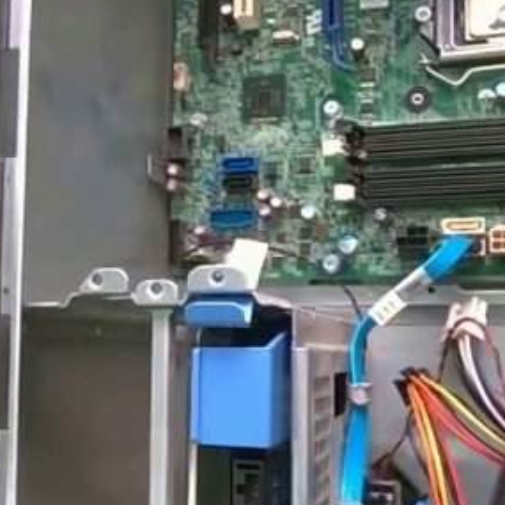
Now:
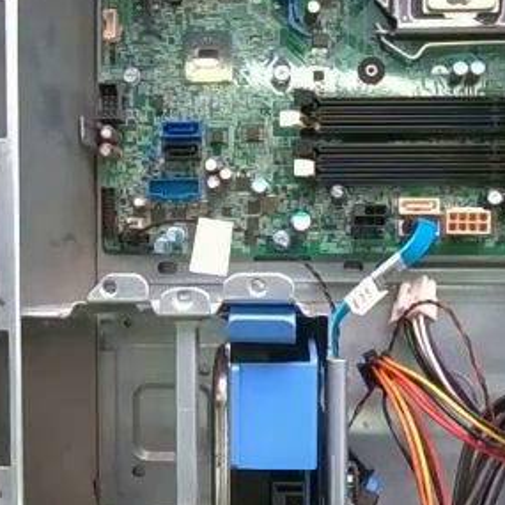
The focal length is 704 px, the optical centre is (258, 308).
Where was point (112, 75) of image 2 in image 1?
[182, 120]
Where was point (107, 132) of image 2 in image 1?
[173, 169]
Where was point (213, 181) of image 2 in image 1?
[264, 209]
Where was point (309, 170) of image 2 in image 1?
[348, 195]
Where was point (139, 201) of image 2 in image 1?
[199, 229]
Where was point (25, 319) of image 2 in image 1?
[29, 308]
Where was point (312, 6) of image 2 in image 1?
[355, 43]
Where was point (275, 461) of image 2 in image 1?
[232, 439]
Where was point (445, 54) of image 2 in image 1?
[492, 77]
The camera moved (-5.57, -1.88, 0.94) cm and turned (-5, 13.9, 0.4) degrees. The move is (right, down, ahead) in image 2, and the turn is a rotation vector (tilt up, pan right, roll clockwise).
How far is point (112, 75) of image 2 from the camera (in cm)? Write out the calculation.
Same point in image 1: (182, 120)
Lens distortion: small
Corrected for the turn = (182, 120) rotated by (5, -13.9, -0.4) degrees = (-6, 40)
Shift in x = -6 - 112 = -118 px
Pixels from centre = -6 - 258 = -264 px
Depth = (focal length * move right - pixels from centre * move ahead) / shift = (704 * (-5.57) - (-264) * 0.94) / (-118) = (-3921.28 - (-248.16)) / (-118) = -3673.12 / (-118) = 31.1 cm
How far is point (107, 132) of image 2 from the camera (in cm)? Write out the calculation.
Same point in image 1: (173, 169)
Lens distortion: small
Corrected for the turn = (173, 169) rotated by (5, -13.9, -0.4) degrees = (-15, 94)
Shift in x = -15 - 107 = -122 px
Pixels from centre = -15 - 258 = -273 px
Depth = (focal length * move right - pixels from centre * move ahead) / shift = (704 * (-5.57) - (-273) * 0.94) / (-122) = (-3921.28 - (-256.62)) / (-122) = -3664.66 / (-122) = 30.0 cm
